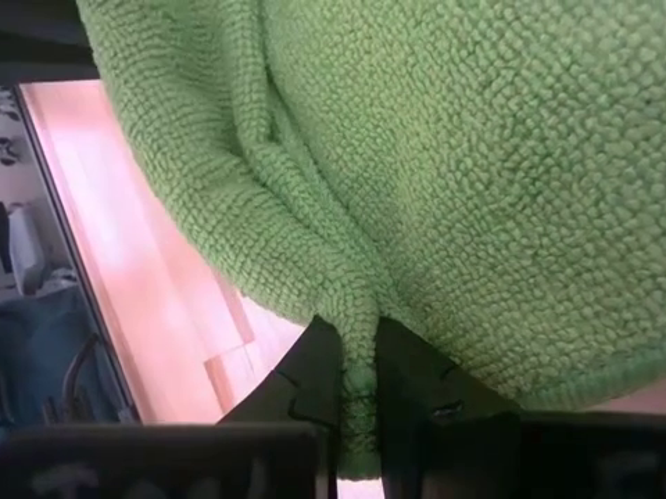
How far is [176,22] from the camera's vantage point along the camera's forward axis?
0.417 ft

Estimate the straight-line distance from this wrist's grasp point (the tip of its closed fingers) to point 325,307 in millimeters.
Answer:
12

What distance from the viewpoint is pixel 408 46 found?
98mm

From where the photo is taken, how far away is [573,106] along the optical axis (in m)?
0.081

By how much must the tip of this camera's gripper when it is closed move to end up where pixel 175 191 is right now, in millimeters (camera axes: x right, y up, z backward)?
(-42, 34, -2)

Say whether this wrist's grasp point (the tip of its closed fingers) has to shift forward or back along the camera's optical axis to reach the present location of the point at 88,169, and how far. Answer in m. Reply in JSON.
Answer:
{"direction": "forward", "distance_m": 0.107}

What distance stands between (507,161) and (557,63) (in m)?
0.018

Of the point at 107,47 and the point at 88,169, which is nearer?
the point at 107,47

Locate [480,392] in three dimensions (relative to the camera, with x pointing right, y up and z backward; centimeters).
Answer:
(2.2, -2.1, -6.8)

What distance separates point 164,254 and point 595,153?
154 mm

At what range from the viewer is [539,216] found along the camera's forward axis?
0.290 ft

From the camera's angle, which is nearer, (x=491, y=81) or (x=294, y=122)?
(x=491, y=81)

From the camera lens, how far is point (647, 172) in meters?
0.078

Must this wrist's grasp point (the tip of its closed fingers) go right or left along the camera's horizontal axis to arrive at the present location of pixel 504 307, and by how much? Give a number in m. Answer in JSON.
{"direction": "right", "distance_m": 0.032}

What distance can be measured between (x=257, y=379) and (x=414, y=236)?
0.085m

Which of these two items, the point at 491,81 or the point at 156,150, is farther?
the point at 156,150

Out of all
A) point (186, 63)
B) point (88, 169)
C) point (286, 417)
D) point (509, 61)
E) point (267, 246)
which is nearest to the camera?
point (286, 417)

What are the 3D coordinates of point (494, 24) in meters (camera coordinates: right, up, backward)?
(0.030, 0.041, -0.085)

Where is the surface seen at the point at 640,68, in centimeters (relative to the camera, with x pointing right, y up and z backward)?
(4.9, 2.9, -7.6)

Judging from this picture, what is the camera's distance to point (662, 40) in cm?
7.4

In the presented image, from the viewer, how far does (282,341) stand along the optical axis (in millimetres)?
141

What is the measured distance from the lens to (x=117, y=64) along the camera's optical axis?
0.396 feet

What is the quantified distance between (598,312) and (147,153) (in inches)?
4.27

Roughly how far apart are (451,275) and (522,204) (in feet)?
0.066

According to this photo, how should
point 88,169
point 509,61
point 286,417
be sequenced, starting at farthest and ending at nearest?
point 88,169, point 509,61, point 286,417

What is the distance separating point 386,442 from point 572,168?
0.201 ft

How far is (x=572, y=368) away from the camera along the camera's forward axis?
9.1 centimetres
